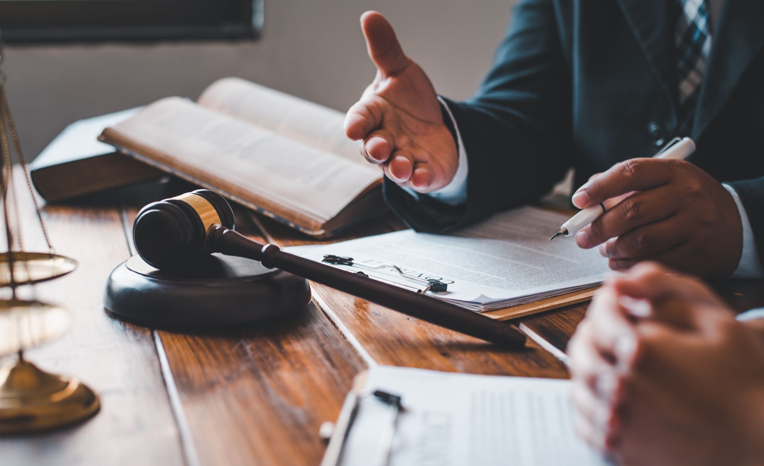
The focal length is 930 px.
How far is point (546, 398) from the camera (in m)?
0.507
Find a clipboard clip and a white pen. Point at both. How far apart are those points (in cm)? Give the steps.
Clipboard clip: pixel (351, 262), depth ≈ 67.7 cm
White pen: pixel (600, 209), depth ≈ 68.9 cm
Difference in the image plane ≈ 18.7 cm
Depth difference = 68.9 - 67.7 = 1.2 cm
Distance = sqrt(difference in the image plane^2 + depth difference^2) = sqrt(18.7^2 + 1.2^2) = 18.7 cm
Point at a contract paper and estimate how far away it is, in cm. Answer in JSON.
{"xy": [480, 260], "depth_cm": 71.2}
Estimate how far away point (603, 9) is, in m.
0.943
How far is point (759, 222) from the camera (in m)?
0.707
